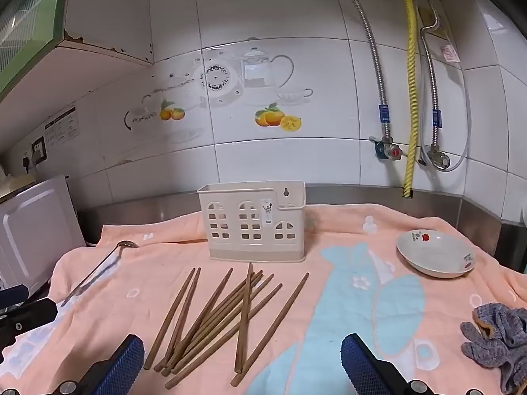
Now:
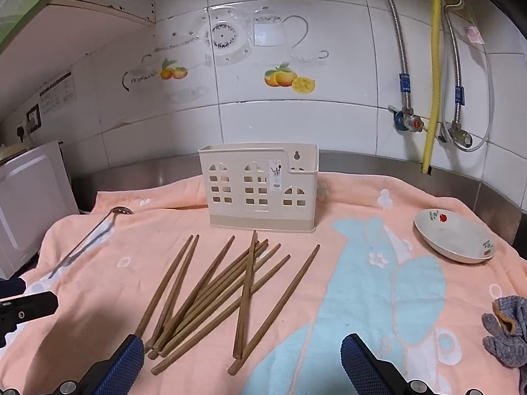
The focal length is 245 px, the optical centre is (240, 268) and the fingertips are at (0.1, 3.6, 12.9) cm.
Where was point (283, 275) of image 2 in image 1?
[276, 301]
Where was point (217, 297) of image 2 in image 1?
[219, 322]
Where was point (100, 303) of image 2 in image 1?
[113, 330]
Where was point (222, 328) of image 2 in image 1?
[225, 348]
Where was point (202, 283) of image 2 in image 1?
[206, 310]
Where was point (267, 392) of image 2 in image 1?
out of view
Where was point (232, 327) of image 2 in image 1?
[232, 348]
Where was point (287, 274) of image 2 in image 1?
[280, 300]
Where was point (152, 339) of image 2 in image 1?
[164, 359]
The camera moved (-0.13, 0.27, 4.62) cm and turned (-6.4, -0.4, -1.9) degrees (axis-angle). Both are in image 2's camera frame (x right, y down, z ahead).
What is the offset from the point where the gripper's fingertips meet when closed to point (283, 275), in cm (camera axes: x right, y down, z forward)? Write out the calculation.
Match in image 1: (276, 301)
Lens distortion: small
Corrected for the turn = (276, 301) rotated by (6.4, 0.4, 1.9) degrees = (277, 275)
Parallax in x = 277 - 283 = -6 px, too small to triangulate
Depth ≈ 31.6 cm
Right of the camera ≈ 5.7 cm
Down from the camera ≈ 1.0 cm
Offset = (right, down, depth) - fingertips = (5.7, 1.0, 31.6) - (0.1, 3.6, 12.9) = (5.6, -2.6, 18.7) cm
Would closing now pinch that exact spot? no
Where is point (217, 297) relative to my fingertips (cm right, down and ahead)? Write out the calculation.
Match in image 1: (219, 322)
Lens distortion: small
Corrected for the turn = (219, 322) rotated by (6.4, 0.4, 1.9) degrees = (220, 293)
Parallax in y = 293 - 297 = -4 px, too small to triangulate
Depth ≈ 29.4 cm
Right of the camera = (x - centre x) × depth / focal length = (217 - 240) × 29.4 / 245 = -2.8 cm
Down from the camera = (y - centre y) × depth / focal length = (297 - 268) × 29.4 / 245 = 3.5 cm
Offset = (right, down, depth) - fingertips = (-2.8, 3.5, 29.4) - (0.1, 3.6, 12.9) = (-2.9, -0.1, 16.5) cm
Would closing now pinch that exact spot? no
